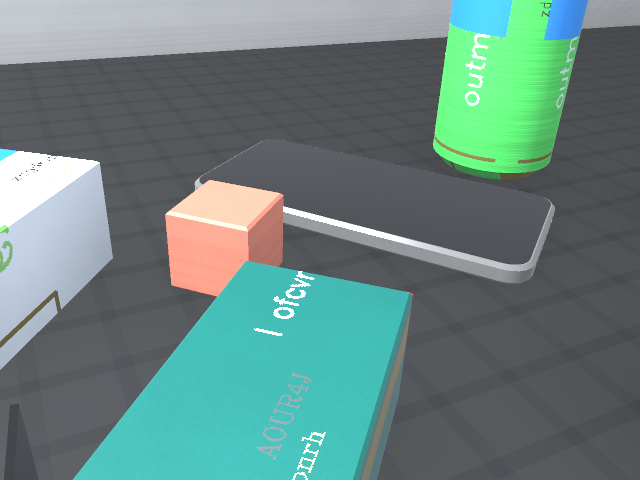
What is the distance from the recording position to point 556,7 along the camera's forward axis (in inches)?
10.48

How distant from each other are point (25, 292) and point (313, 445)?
0.365 ft

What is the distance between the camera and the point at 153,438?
0.110 metres

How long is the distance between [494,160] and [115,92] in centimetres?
25.3

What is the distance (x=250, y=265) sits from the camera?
16.3 centimetres

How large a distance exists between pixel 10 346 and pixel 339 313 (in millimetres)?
98

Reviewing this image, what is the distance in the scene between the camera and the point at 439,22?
0.645m

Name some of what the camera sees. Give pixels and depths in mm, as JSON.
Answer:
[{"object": "cube", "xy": [222, 234], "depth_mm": 197}]

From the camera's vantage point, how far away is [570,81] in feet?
1.606

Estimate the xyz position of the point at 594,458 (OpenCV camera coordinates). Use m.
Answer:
(0.069, 0.055, 0.156)

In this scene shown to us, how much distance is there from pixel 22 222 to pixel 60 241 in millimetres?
20

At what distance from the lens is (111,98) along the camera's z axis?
400mm

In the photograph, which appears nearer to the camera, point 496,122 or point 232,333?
point 232,333

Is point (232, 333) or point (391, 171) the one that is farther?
point (391, 171)

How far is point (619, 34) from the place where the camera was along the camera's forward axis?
0.681 metres

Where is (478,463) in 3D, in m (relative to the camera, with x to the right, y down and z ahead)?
(0.039, 0.055, 0.153)

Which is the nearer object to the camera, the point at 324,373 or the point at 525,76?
the point at 324,373

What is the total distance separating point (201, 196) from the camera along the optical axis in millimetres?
211
